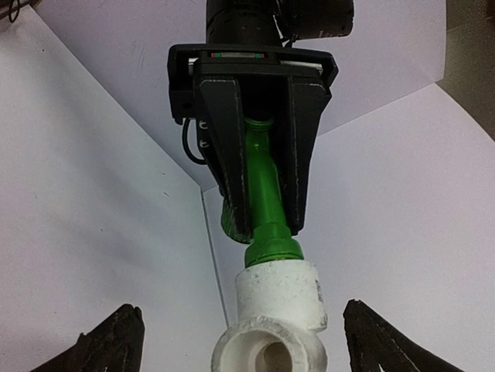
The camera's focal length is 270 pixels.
the white pipe fitting lateral side vs the fingertips:
right
required vertical end effector shift to the white pipe fitting, wrist frame (centimetres; count down as positive):
-1.1
